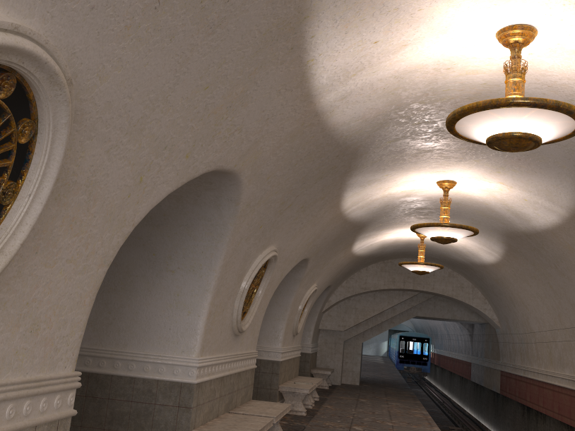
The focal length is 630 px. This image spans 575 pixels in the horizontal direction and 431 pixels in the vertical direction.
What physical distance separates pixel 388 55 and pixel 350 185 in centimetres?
367

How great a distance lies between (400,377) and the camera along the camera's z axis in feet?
89.4

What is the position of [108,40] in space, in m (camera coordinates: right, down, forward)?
(-0.81, -0.79, 2.84)

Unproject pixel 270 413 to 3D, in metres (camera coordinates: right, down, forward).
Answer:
(-0.22, 2.59, 8.26)

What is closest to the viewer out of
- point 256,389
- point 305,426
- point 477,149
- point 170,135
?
point 170,135

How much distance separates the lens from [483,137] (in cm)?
467

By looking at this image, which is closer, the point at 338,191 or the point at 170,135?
the point at 170,135

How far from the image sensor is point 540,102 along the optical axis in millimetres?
4172

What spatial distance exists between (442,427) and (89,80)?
67.6 ft

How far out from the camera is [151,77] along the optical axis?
3.32 meters

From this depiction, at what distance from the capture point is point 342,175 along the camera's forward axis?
788 cm

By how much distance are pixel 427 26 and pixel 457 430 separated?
15.9 m

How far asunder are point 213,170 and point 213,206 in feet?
3.86

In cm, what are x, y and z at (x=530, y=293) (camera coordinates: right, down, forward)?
(525, 168, 1347)

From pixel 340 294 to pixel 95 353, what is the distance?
12.8 m

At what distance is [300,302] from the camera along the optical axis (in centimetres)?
1348

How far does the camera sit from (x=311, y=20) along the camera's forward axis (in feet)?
13.1

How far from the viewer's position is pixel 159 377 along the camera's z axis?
21.3 ft

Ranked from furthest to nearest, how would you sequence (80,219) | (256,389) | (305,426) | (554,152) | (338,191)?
1. (256,389)
2. (305,426)
3. (338,191)
4. (554,152)
5. (80,219)

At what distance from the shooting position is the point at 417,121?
22.1ft

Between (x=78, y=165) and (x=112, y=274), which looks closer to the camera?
(x=78, y=165)

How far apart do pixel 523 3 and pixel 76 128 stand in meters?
3.18

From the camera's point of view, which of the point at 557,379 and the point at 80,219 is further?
the point at 557,379
